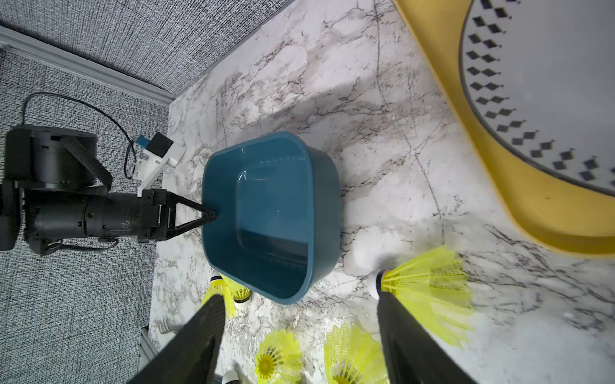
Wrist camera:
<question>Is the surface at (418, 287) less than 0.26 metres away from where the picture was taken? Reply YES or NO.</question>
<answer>YES</answer>
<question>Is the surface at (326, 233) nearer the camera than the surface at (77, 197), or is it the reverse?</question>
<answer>the surface at (326, 233)</answer>
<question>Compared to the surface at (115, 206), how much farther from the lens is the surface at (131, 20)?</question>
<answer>0.217 metres</answer>
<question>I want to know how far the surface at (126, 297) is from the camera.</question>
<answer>0.686 metres</answer>
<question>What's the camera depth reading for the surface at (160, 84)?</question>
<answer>0.725 metres</answer>
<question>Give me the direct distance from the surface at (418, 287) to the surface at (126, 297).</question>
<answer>0.865 metres</answer>
